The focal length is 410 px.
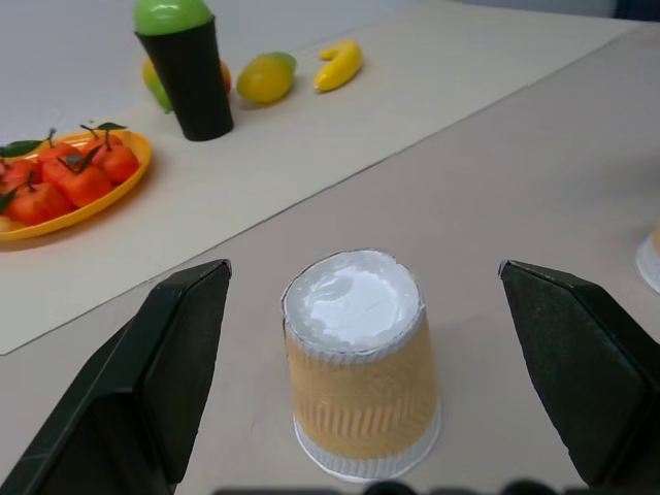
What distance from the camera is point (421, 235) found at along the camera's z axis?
0.30 meters

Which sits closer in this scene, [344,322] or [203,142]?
[344,322]

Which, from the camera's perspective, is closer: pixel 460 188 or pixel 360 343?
pixel 360 343

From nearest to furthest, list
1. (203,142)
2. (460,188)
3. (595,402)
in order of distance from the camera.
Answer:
1. (595,402)
2. (460,188)
3. (203,142)

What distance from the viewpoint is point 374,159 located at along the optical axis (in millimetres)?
386

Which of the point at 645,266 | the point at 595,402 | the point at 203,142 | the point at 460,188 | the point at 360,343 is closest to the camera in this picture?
the point at 595,402

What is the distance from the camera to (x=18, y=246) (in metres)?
0.35

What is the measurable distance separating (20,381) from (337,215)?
0.24 meters

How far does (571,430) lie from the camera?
7.5 cm

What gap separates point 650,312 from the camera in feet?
0.72

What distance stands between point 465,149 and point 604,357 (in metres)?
0.34

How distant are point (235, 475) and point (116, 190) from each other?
281 millimetres

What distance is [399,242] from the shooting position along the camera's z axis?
0.29 m

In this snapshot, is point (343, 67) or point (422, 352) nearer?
point (422, 352)

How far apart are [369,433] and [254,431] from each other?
70 millimetres

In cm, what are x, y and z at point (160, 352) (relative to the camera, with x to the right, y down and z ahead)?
(-2.6, 1.6, 6.4)

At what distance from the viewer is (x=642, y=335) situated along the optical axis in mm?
66

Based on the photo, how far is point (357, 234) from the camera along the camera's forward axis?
307 mm

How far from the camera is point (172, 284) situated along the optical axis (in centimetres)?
7.8

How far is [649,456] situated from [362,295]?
0.10 metres

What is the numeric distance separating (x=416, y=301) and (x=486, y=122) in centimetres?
33.5

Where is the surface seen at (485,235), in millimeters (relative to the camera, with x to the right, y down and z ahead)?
(113, -10, 287)

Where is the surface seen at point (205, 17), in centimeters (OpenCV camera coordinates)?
(-11.9, -23.3, 40.1)
